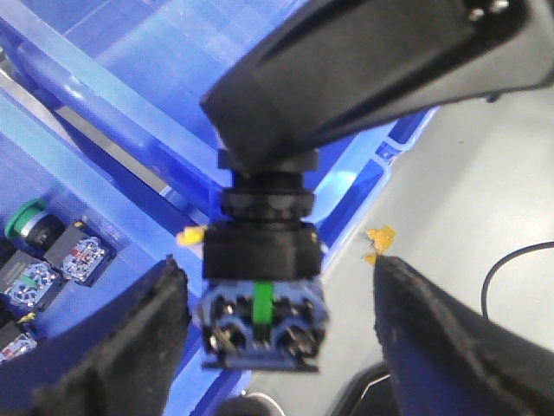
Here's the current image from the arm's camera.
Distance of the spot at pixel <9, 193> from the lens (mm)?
368 millimeters
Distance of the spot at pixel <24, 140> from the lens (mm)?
229 millimeters
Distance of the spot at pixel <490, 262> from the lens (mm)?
1311 millimeters
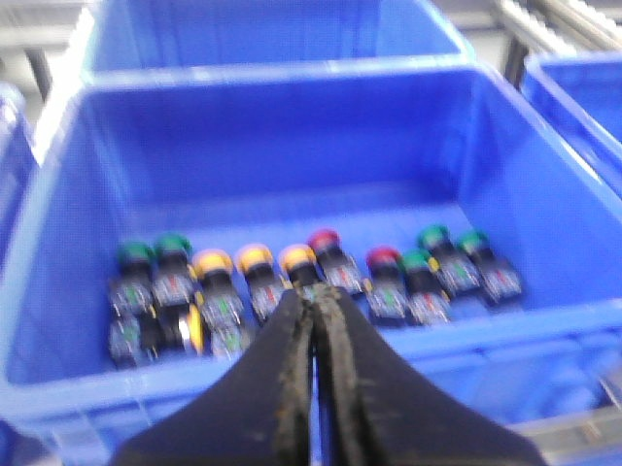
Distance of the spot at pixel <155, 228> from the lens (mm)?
542 millimeters
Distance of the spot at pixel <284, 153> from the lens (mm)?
545 millimeters
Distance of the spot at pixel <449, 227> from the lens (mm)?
560 millimeters
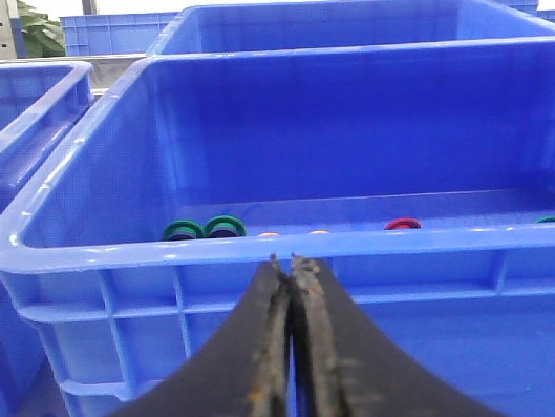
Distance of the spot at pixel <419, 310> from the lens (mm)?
228 millimeters
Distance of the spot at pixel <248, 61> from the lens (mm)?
473 millimeters
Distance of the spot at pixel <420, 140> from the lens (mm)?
517 millimeters
